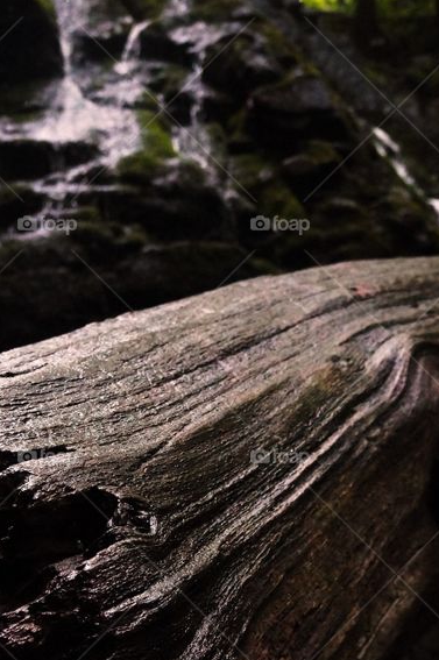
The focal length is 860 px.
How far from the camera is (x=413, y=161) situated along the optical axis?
895 cm

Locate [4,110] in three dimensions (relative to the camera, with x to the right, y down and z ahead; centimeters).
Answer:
(-185, -188, 750)

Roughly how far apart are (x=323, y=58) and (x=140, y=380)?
872 centimetres

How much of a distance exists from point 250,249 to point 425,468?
161 inches

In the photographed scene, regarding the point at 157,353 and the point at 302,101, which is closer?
the point at 157,353

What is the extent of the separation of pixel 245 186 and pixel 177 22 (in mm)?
2678

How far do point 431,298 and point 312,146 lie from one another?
3.74 metres

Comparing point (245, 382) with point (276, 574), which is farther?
point (245, 382)

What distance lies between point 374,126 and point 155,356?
742 centimetres

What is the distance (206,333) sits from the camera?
252 centimetres

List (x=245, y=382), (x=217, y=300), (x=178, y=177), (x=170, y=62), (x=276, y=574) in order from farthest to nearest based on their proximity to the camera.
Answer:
1. (x=170, y=62)
2. (x=178, y=177)
3. (x=217, y=300)
4. (x=245, y=382)
5. (x=276, y=574)

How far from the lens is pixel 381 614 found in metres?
2.01

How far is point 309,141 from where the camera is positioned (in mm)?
7055

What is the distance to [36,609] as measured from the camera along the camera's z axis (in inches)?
54.1

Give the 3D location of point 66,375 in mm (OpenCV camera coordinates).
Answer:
(-362, 110, 2029)

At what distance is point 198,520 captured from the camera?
5.57 feet

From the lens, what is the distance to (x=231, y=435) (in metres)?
1.99

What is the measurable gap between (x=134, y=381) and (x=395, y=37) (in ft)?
32.8

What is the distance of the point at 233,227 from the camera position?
6488 millimetres

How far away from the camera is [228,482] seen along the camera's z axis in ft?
6.04

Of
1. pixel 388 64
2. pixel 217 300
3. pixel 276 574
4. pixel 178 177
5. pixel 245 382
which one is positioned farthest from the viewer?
pixel 388 64

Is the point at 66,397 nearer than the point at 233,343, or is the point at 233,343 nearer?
the point at 66,397

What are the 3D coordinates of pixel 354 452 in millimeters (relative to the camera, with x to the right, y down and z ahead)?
(340, 312, 2174)
